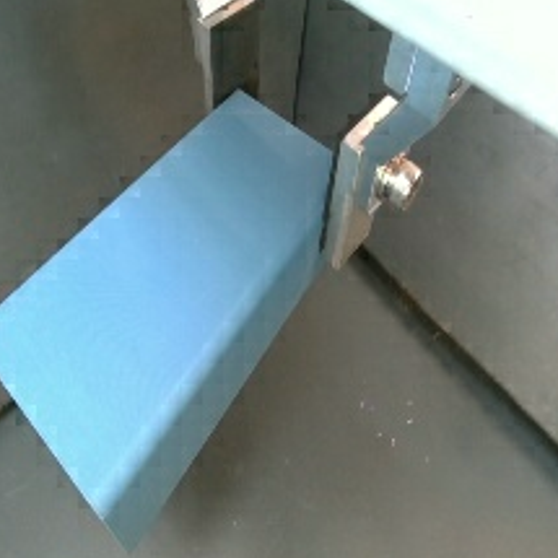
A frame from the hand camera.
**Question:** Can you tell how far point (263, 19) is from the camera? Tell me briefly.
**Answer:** The depth is 24.7 centimetres.

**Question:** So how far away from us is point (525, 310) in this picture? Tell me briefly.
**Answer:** It's roughly 20.6 centimetres from the lens.

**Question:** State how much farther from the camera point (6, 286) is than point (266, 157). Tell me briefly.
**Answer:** Roughly 4.0 centimetres.

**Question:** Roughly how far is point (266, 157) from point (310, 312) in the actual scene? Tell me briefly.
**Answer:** My estimate is 10.4 centimetres.

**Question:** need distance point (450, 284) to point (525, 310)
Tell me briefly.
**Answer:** roughly 3.5 centimetres

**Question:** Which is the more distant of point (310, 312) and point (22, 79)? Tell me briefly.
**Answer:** My answer is point (310, 312).

